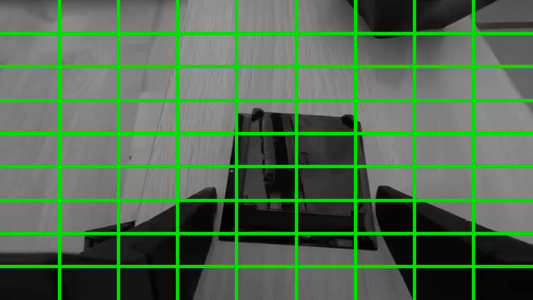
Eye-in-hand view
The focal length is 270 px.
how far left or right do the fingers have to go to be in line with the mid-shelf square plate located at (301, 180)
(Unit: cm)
That's 0.2 centimeters to the right.
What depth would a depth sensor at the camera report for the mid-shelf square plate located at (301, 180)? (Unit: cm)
About 10.3 centimeters from the camera.
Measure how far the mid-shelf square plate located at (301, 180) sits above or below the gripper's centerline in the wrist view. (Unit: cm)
Go 0.9 centimeters up.
